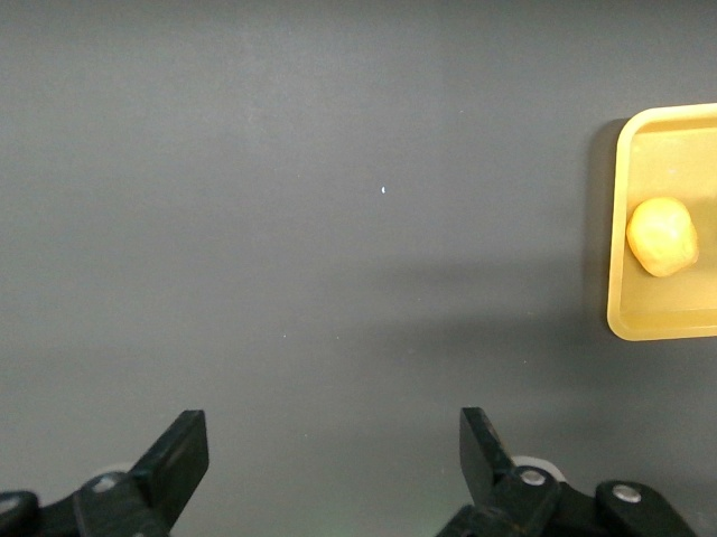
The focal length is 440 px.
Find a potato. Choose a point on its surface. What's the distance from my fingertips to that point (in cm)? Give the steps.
Where the fingertips would meet: at (334, 437), depth ≈ 16.4 cm
Potato: at (661, 228), depth ≈ 46.2 cm
Forward = object depth - fingertip depth = 46.2 - 16.4 = 29.8 cm
Right of the fingertips ≈ 33.2 cm
Down from the fingertips ≈ -11.0 cm
Total distance = sqrt(forward^2 + right^2 + down^2) = sqrt(29.8^2 + 33.2^2 + (-11.0)^2) = 45.9 cm
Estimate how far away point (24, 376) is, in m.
0.573
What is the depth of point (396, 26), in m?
0.466
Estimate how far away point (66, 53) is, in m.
0.478
